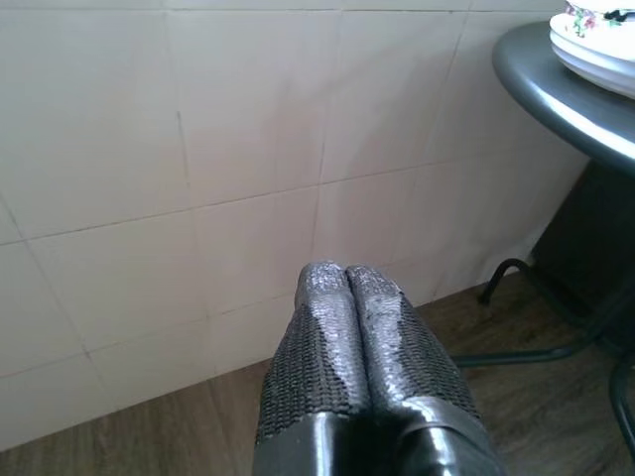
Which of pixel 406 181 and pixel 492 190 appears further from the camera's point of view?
pixel 492 190

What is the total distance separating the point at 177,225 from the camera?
54.8 cm

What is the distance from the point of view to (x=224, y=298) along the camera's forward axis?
692 millimetres

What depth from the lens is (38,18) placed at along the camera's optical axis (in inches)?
13.52

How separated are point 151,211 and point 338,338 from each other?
50.6 cm

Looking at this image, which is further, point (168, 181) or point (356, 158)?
point (356, 158)

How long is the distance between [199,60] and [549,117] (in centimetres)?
34.5

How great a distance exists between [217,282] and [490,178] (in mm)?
564

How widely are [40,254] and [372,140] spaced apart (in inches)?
18.34

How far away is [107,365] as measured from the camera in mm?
670

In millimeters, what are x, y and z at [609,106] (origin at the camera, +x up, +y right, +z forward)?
(110, 239, 333)

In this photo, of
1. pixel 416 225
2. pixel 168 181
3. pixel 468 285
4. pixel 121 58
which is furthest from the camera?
pixel 468 285

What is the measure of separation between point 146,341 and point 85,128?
388 millimetres

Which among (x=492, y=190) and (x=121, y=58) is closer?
(x=121, y=58)

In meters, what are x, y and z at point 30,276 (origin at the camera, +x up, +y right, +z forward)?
(-0.046, -0.364, 0.497)

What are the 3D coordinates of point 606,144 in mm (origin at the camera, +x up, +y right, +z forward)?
(71, 213, 300)

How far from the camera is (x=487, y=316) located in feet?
3.38

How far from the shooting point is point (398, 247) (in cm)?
82.5

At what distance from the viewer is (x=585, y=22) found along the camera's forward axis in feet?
1.16

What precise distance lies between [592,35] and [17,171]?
56.7 centimetres

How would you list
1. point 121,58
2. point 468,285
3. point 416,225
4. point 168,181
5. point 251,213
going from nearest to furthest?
point 121,58, point 168,181, point 251,213, point 416,225, point 468,285

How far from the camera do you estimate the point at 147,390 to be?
768 mm

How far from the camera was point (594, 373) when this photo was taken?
938 millimetres
